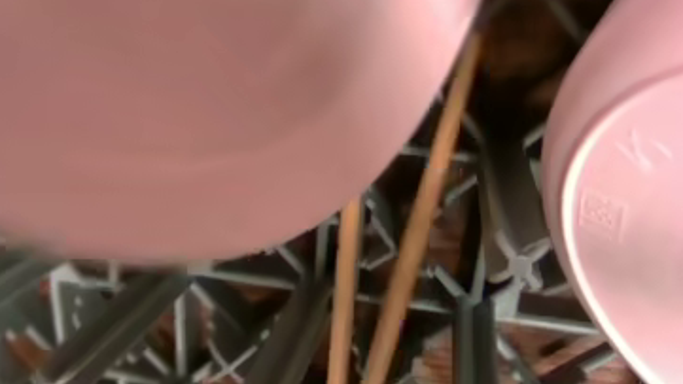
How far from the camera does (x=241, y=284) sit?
8.47 inches

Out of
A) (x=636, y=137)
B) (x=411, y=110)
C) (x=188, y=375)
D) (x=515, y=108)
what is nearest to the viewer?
(x=636, y=137)

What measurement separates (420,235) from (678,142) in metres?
0.112

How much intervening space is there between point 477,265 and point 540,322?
2.8 centimetres

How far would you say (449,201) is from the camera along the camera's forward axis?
0.194m

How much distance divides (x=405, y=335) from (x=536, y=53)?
0.100 meters

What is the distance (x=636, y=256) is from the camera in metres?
0.095

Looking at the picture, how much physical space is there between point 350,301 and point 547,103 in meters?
0.084

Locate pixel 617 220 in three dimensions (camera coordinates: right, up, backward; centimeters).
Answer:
(4.1, -0.4, -9.3)

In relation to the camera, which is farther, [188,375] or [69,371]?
[188,375]

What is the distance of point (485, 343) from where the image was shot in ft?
0.627

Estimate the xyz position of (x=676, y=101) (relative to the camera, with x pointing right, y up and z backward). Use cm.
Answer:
(4.0, 1.1, -7.6)

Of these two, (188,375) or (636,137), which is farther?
(188,375)

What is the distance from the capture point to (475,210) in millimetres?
194

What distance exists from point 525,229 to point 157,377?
14.6 cm

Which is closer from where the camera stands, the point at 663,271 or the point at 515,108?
the point at 663,271

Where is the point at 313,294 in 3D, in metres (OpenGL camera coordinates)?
(-0.010, -0.034, -0.202)

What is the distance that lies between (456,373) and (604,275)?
9.5 cm

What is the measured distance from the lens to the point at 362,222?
197 mm

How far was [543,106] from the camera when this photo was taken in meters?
0.176

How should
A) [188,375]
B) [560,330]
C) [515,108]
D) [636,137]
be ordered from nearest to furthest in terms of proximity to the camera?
[636,137], [515,108], [560,330], [188,375]

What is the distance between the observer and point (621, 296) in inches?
4.03

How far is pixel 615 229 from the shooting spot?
9.5cm
